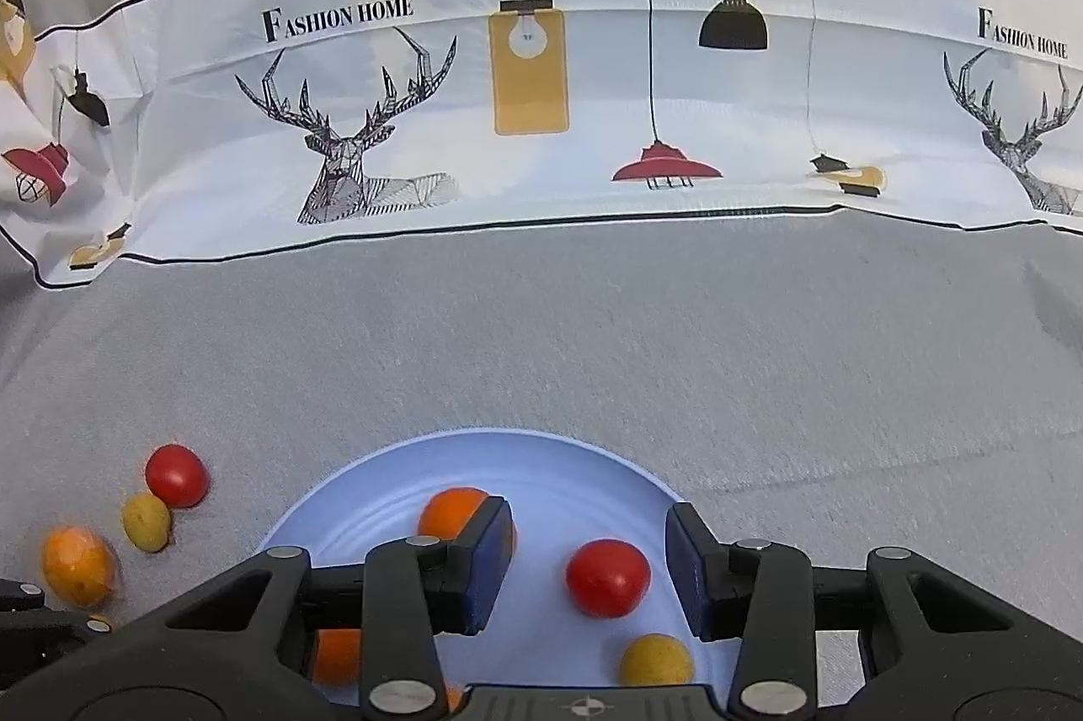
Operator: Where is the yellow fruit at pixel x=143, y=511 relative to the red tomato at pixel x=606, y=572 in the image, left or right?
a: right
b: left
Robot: b
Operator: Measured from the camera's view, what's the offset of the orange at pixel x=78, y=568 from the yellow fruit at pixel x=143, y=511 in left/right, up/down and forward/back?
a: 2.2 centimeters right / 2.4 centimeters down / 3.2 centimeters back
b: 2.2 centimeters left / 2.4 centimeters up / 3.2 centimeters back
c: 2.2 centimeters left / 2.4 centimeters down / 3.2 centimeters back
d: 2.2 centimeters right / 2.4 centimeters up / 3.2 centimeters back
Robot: c
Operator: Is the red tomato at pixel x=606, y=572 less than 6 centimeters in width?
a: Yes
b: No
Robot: a
